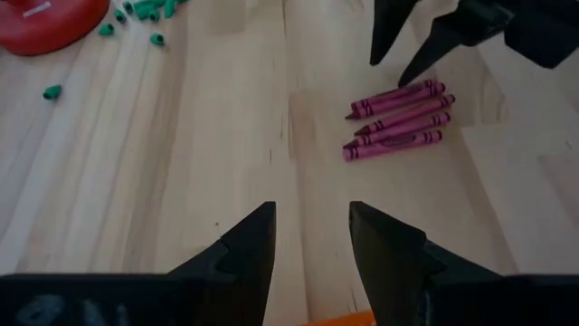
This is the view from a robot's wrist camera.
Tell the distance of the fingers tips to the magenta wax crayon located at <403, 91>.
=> Close to 19.5 cm.
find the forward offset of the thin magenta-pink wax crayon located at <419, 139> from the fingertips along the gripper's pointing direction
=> 13.4 cm forward.
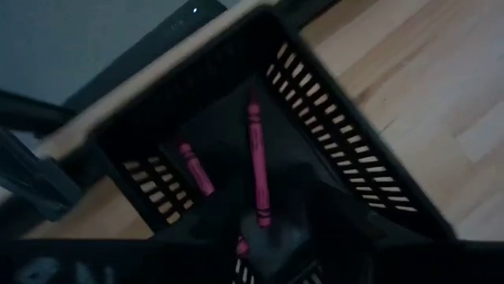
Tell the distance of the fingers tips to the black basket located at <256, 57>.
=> Close to 8.4 cm.
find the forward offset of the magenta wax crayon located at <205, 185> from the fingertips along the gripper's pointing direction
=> 4.8 cm forward.
